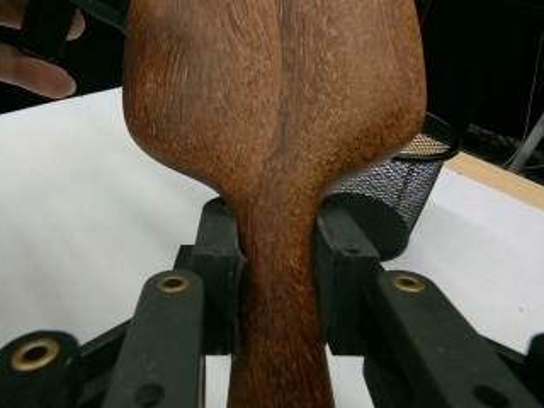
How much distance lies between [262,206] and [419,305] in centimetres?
3.4

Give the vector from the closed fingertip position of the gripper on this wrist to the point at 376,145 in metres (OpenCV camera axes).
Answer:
(0.024, -0.021, -0.032)

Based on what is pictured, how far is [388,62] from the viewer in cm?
8.0

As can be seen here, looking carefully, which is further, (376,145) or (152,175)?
(152,175)

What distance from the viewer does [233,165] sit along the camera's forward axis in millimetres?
76

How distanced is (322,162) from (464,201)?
1.148 ft

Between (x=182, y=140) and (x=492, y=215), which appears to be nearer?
(x=182, y=140)

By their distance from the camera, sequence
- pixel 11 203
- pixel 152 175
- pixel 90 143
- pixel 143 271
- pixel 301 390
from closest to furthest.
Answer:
pixel 301 390
pixel 143 271
pixel 11 203
pixel 152 175
pixel 90 143

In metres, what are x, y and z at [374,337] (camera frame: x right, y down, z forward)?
(0.019, 0.025, 0.071)

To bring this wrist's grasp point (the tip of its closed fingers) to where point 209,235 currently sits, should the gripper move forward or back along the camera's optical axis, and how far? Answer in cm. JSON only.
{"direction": "back", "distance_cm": 3.4}

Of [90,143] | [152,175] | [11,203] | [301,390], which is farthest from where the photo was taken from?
[90,143]

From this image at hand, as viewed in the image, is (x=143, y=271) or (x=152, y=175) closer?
(x=143, y=271)

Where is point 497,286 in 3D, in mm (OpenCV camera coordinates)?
(169, 62, 294)

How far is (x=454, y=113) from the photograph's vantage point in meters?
1.676

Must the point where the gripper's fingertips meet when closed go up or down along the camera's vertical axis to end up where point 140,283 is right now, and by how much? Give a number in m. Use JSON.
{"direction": "down", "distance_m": 0.047}

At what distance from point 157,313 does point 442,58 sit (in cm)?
189.8

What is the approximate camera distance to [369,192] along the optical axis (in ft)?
0.848

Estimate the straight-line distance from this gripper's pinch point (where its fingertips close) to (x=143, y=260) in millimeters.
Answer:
183

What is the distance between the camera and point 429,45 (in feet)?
5.617

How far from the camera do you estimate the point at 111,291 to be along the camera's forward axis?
0.790 feet

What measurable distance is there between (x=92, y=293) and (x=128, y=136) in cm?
21.4

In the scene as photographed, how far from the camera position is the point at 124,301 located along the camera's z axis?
23.7cm

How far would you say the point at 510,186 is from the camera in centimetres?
44.9

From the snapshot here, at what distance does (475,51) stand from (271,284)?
5.883 ft

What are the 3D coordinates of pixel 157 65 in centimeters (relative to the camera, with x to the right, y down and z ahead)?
(-2.5, -3.0, 7.7)

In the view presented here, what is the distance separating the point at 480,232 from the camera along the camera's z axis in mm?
344
